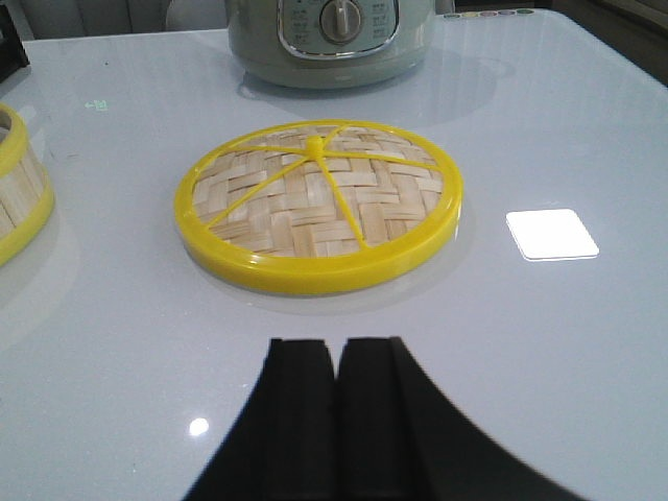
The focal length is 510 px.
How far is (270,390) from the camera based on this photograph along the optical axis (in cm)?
9.0

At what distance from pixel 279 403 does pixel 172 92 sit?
0.591 metres

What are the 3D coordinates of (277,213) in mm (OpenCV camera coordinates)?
(-37, -17, 355)

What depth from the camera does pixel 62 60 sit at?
2.381 feet

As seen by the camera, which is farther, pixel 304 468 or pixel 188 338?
pixel 188 338

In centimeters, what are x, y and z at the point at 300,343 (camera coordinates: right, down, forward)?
(-0.6, 2.1, 10.5)

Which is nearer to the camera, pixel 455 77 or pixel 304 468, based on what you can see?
pixel 304 468

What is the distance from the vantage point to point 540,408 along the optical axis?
0.259 meters

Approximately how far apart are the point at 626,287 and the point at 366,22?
34.2 cm

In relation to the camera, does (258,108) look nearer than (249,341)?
No

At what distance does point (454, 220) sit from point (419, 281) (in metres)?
0.056

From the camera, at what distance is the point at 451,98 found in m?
0.560

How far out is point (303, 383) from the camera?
9.2 centimetres

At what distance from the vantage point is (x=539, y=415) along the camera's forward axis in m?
0.256

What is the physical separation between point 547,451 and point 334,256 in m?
0.158

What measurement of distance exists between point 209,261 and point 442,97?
1.124ft

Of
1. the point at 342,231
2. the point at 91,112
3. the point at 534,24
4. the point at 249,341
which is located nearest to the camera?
the point at 249,341

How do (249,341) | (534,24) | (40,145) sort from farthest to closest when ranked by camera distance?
1. (534,24)
2. (40,145)
3. (249,341)

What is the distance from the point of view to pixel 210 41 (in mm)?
762

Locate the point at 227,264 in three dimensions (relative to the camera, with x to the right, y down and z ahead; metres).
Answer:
(-0.068, 0.017, 0.336)

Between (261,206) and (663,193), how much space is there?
30.8 cm

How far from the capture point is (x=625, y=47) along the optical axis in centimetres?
123.2

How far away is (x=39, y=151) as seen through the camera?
0.507 meters
